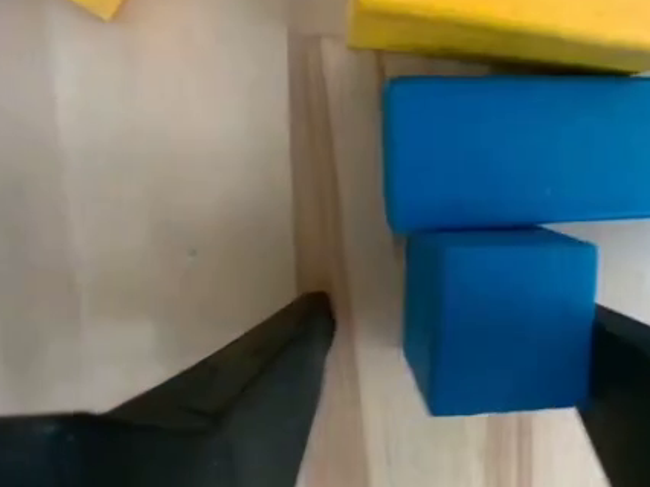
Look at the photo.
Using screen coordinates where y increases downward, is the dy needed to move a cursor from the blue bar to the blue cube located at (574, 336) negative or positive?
positive

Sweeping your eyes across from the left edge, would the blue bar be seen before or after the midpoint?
after

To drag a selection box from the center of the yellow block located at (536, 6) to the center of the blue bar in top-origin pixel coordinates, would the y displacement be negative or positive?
positive

